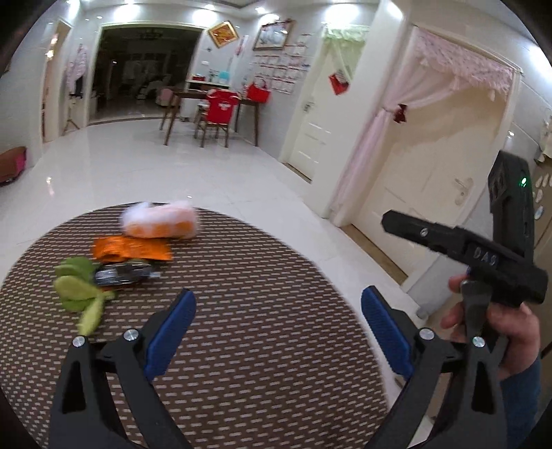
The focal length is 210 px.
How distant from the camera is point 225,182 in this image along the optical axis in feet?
6.58

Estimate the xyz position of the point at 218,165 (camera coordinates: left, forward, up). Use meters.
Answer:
(0.679, 2.285, 0.741)

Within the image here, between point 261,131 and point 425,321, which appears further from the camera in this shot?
point 261,131

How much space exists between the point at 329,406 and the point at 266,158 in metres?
3.02

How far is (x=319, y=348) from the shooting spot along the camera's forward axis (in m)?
0.22

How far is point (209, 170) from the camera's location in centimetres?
211.7

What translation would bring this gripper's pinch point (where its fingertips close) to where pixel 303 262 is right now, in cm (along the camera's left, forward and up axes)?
(-4.1, 19.8, -1.5)

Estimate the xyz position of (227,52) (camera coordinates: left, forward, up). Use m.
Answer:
(1.039, 3.136, 3.647)

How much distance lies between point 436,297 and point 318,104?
2478mm

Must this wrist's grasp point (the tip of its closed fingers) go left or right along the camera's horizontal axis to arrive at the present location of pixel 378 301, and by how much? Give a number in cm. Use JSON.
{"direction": "right", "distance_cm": 4.9}

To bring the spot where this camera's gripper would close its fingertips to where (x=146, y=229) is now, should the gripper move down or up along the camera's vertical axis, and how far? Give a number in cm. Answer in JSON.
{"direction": "up", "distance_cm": 3.6}

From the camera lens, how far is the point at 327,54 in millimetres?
1953

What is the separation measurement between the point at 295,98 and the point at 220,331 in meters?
2.94

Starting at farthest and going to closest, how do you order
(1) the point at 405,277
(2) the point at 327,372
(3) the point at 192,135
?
(3) the point at 192,135 > (1) the point at 405,277 > (2) the point at 327,372

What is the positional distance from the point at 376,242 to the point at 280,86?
249.9 cm

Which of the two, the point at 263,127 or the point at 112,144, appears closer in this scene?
the point at 112,144

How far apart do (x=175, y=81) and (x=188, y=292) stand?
5363 mm

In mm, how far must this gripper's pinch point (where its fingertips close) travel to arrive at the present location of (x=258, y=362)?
116

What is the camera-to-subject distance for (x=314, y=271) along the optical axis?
0.32 metres

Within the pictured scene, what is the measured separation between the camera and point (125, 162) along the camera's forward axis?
5.810 feet

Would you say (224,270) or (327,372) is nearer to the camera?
(327,372)

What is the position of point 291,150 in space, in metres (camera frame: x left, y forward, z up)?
(-0.191, 2.861, 1.139)

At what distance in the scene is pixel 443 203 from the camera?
4.352 ft

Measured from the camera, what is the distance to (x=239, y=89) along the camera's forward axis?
334.6cm

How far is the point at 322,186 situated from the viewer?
6.295 ft

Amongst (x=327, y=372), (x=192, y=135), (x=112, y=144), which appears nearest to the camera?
(x=327, y=372)

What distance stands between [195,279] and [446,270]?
1695 mm
